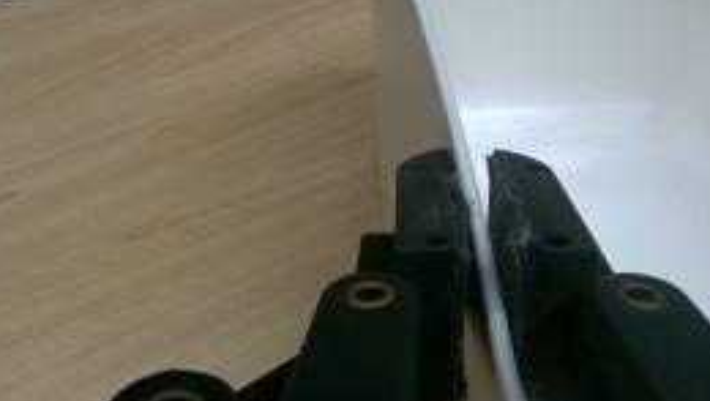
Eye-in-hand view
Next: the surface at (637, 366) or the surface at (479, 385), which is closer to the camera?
surface at (637, 366)
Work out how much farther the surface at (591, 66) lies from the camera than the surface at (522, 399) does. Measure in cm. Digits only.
22
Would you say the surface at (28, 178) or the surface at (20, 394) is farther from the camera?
surface at (28, 178)
